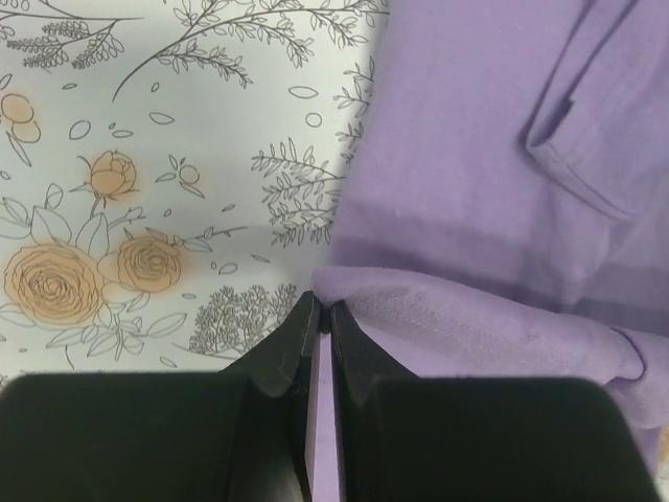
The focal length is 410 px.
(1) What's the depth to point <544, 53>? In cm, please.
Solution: Around 16.9 cm.
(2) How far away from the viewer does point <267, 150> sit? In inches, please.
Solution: Around 6.6 in.
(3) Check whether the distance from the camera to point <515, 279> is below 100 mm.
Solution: No.
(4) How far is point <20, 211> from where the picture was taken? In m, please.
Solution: Around 0.162 m.
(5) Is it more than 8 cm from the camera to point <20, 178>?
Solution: Yes.
